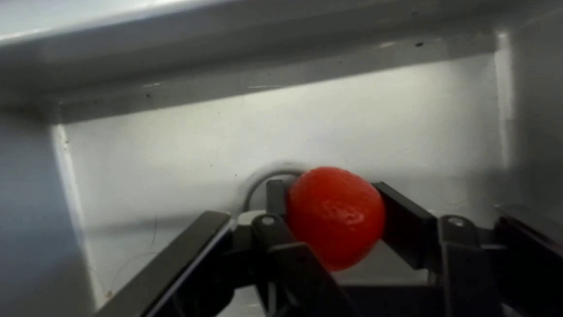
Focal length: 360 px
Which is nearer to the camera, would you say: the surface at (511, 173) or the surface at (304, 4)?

The surface at (304, 4).

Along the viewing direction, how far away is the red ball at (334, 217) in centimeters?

Roughly 13.4 cm.

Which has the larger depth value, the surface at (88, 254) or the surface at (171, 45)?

The surface at (88, 254).

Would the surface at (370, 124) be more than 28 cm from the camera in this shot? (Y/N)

N.

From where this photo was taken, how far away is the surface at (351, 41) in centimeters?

Roughly 15.7 cm.

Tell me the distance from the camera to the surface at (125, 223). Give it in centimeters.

Roughly 17.5 cm.

